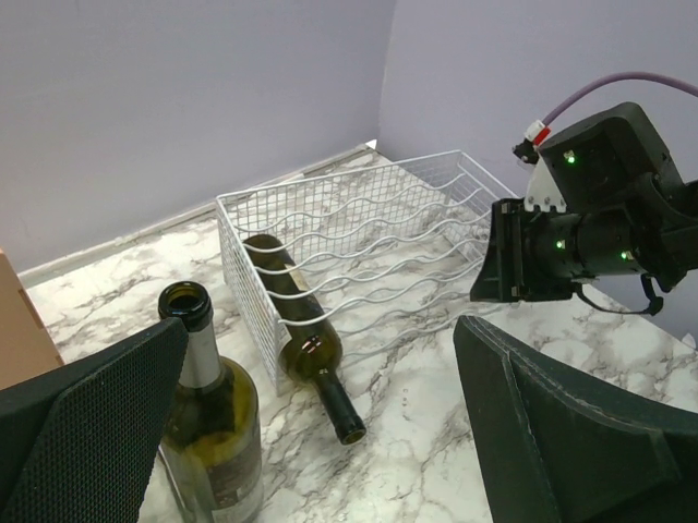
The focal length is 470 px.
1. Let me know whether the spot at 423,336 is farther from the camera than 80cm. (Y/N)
N
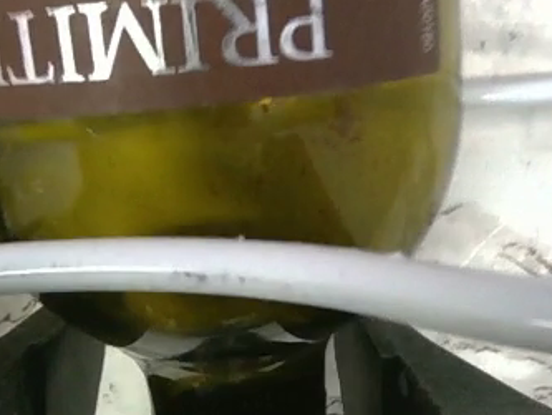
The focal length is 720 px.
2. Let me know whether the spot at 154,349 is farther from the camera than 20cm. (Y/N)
N
